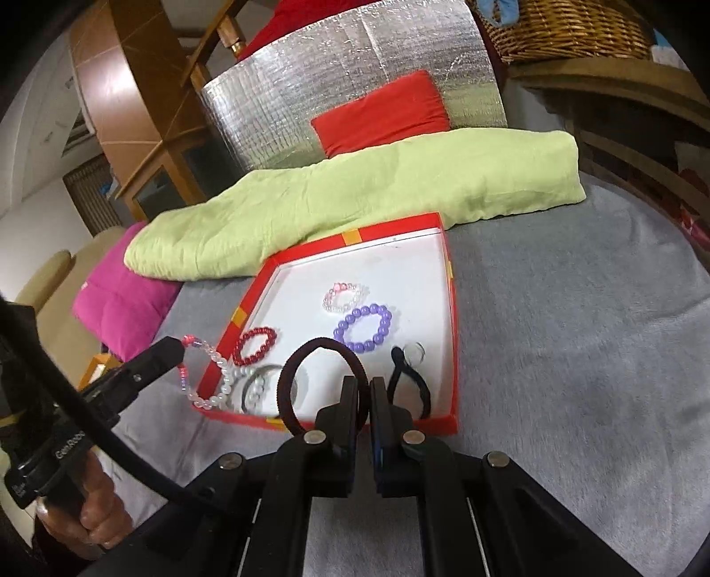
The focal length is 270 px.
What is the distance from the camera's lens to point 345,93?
0.66 meters

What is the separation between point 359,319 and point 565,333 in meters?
0.19

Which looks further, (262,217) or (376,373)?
(262,217)

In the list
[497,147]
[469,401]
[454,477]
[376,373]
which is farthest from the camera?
[497,147]

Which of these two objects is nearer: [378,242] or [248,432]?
[248,432]

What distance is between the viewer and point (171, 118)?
0.63 meters

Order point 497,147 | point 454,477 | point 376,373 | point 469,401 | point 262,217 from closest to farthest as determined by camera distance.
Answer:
1. point 454,477
2. point 469,401
3. point 376,373
4. point 497,147
5. point 262,217

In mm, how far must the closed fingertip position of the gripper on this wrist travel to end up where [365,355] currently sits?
104

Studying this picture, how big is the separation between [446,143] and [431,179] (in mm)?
83

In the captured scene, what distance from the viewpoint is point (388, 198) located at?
361 mm

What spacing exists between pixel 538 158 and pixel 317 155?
0.79 meters

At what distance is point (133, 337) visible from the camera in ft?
1.45

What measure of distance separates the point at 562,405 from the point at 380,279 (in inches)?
8.79

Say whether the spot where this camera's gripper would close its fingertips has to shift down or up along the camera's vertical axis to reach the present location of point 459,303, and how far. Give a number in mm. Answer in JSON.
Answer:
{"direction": "up", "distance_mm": 45}

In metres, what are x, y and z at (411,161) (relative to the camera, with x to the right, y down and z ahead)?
(0.078, -0.231, 0.368)

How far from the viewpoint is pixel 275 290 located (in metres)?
0.38

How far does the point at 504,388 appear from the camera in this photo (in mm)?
171

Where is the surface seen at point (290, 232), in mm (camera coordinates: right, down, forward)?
(-101, -117, 377)

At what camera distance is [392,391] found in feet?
0.65

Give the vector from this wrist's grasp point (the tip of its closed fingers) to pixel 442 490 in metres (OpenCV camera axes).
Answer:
(0.020, 0.009, -0.073)

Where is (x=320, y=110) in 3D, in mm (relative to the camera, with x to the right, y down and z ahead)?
(-132, -668, 716)

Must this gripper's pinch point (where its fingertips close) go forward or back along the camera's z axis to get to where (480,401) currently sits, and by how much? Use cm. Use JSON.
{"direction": "forward", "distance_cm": 4.3}

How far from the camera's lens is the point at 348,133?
0.70 metres

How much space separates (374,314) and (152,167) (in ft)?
3.36

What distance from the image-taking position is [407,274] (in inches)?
11.53

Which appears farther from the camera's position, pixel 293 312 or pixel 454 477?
pixel 293 312

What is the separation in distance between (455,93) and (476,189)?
0.61m
